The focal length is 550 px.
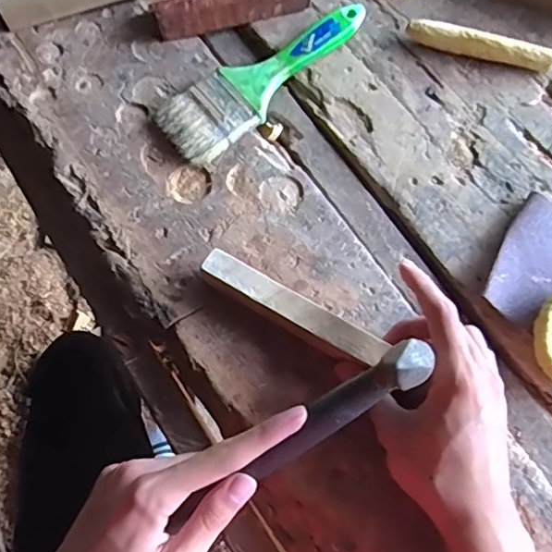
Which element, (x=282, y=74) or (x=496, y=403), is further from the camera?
(x=282, y=74)

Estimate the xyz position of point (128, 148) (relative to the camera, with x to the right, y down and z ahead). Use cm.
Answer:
(-12.0, -10.1, 46.7)

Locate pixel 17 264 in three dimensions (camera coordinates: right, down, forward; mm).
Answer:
(-558, -17, 1201)

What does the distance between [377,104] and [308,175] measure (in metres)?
0.084

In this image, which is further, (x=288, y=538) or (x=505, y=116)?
(x=505, y=116)

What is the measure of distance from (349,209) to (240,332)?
5.26 inches

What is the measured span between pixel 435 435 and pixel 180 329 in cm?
19.3

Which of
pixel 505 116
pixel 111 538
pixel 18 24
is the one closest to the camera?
pixel 111 538

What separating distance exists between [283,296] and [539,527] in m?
0.230

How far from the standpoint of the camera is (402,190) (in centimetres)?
44.3

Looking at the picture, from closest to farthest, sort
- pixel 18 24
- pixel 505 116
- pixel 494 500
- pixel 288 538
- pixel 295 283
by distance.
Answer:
pixel 494 500, pixel 288 538, pixel 295 283, pixel 505 116, pixel 18 24

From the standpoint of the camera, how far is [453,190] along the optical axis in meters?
0.442

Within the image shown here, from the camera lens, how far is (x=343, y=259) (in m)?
0.421

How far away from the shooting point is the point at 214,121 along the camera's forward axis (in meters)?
0.458

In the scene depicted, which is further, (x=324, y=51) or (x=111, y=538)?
(x=324, y=51)

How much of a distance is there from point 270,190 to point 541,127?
0.226 meters

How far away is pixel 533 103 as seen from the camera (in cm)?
47.1

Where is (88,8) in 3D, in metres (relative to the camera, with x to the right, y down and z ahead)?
(-0.164, -0.229, 0.521)

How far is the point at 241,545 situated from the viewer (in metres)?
0.355

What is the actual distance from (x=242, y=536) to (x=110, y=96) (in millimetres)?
373

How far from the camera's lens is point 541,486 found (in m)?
0.348

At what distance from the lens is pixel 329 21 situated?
1.605ft

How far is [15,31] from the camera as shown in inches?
20.24
